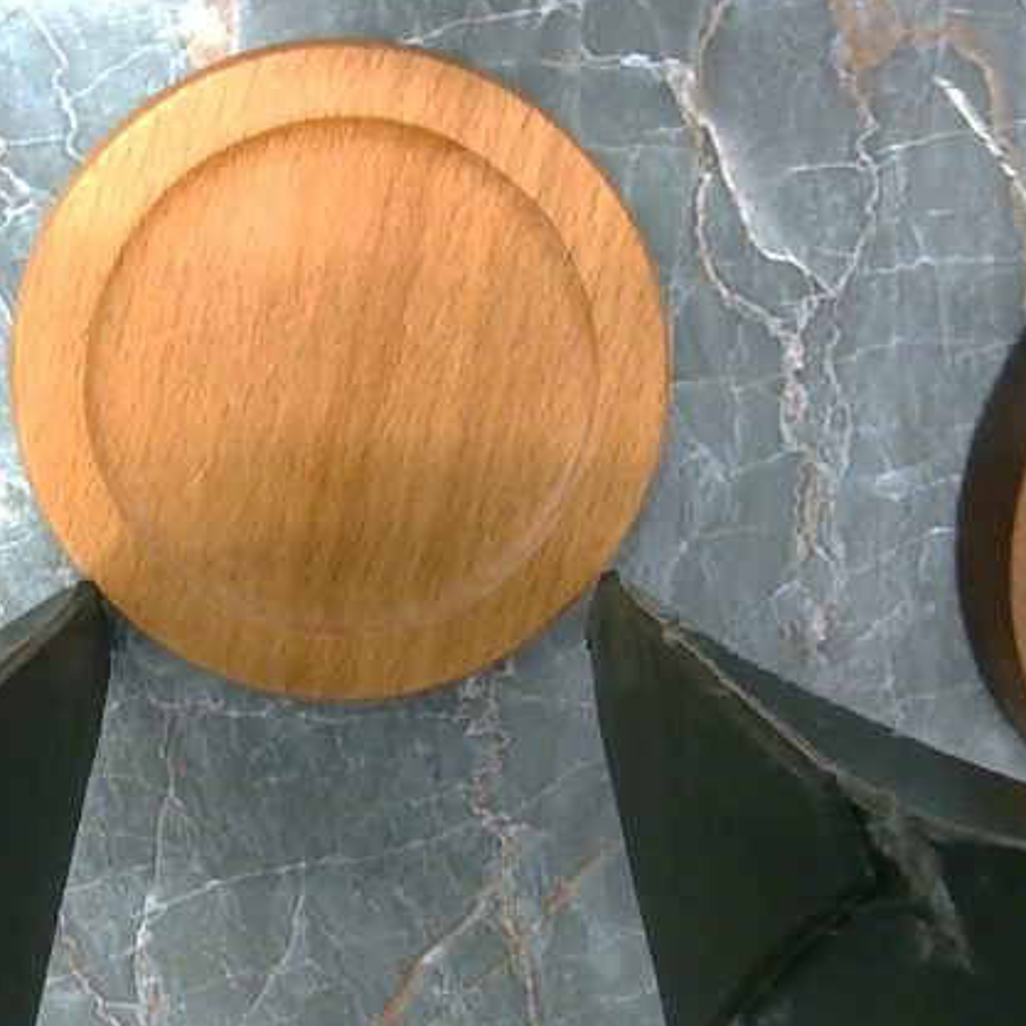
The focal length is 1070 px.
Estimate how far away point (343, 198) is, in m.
0.14
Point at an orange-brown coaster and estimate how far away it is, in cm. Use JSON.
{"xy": [338, 353], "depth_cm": 14.5}
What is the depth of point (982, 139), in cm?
15.3
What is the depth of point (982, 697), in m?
0.17
